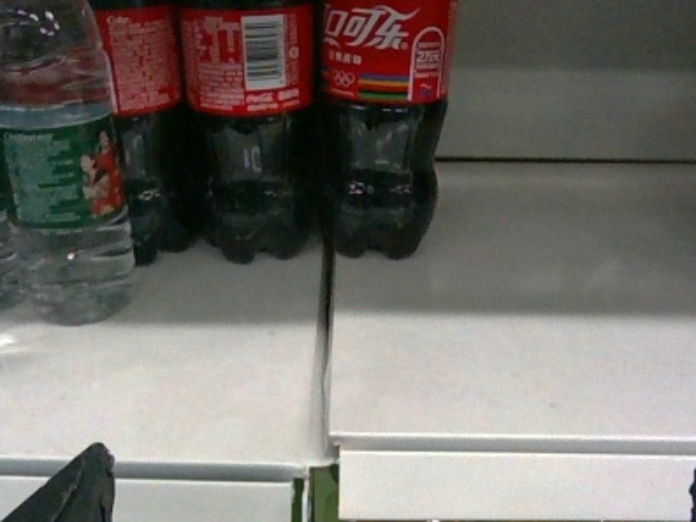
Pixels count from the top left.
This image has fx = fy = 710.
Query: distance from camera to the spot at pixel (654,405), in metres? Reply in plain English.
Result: 0.328m.
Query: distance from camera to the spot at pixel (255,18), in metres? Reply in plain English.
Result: 0.392m.
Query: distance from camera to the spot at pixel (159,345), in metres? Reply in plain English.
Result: 0.387m.
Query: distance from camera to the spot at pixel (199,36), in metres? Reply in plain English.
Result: 0.401m.
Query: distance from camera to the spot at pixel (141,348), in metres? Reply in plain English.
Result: 0.384m.
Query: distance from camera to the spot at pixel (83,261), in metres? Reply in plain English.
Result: 0.384m.
